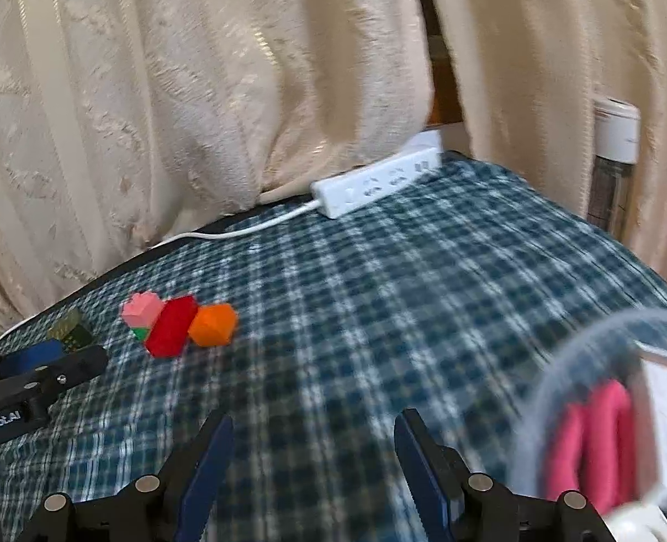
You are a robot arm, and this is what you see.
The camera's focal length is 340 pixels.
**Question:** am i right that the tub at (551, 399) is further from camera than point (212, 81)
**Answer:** No.

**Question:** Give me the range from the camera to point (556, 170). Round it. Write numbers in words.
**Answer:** Forty-four centimetres.

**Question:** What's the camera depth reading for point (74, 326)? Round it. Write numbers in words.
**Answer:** Thirty-two centimetres.

